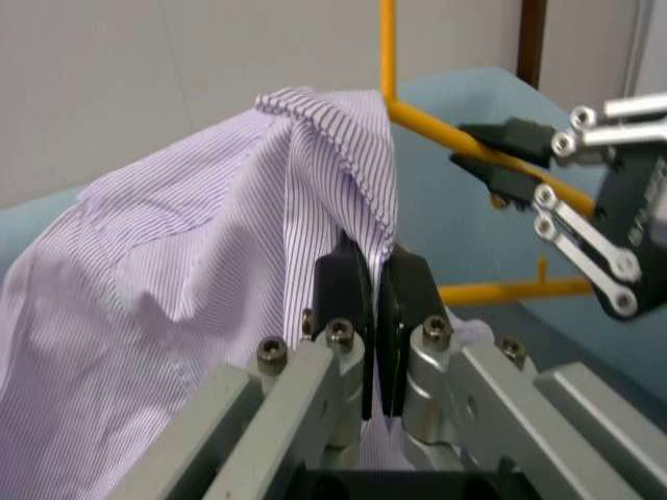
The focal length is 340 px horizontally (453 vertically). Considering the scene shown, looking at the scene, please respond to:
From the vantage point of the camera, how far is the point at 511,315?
27.31 inches

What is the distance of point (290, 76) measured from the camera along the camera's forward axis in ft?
1.89

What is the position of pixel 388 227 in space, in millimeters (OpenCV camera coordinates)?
(22, -7, 129)

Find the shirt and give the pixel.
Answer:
[189, 240]

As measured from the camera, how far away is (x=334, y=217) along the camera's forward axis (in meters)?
0.14

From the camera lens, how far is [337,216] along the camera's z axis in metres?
0.14

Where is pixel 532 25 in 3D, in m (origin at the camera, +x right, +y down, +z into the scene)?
(0.412, -0.347, 0.685)

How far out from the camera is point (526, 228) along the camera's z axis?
671mm

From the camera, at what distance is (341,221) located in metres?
0.14

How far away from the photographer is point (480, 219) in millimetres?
729

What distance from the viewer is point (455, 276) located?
762 mm
